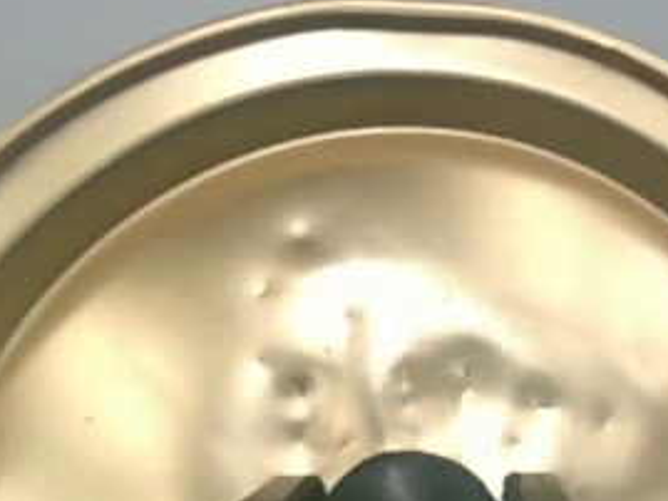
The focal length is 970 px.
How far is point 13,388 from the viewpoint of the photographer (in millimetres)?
152

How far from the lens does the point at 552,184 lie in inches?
6.06

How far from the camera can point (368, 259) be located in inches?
5.98

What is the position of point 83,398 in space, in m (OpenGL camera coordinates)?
(-0.036, -0.022, -0.151)

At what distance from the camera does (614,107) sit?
5.78 inches

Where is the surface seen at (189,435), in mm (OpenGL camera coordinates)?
(-20, -27, -147)

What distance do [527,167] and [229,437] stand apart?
0.06m

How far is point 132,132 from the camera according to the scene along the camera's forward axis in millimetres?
152

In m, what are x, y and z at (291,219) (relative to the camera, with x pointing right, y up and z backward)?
(-0.006, 0.005, -0.154)

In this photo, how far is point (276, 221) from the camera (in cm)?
15.4

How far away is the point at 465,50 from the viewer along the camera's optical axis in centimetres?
14.9

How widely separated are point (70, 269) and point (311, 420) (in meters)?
0.04

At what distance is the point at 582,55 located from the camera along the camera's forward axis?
0.484ft

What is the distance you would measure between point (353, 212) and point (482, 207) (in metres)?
0.02

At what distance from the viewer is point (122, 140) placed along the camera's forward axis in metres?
0.15

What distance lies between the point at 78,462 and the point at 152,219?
0.04m

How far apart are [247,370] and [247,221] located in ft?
0.08

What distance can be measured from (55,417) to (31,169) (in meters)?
0.04
